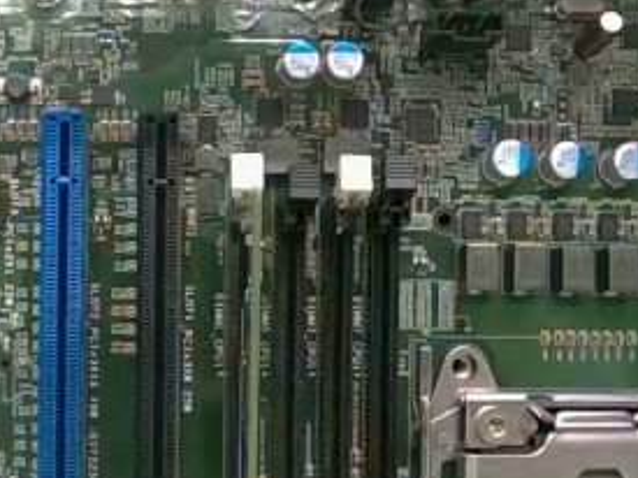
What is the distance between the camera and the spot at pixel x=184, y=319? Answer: Maybe 0.20 meters.
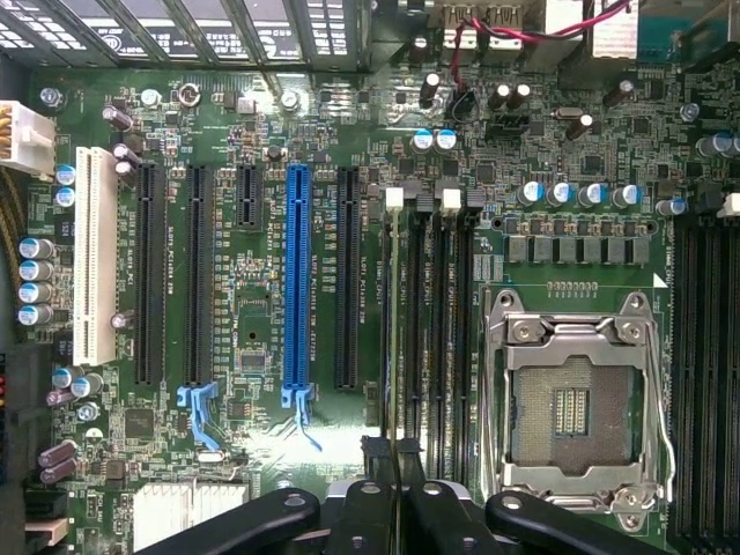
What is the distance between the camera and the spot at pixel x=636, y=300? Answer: Maybe 0.19 meters.
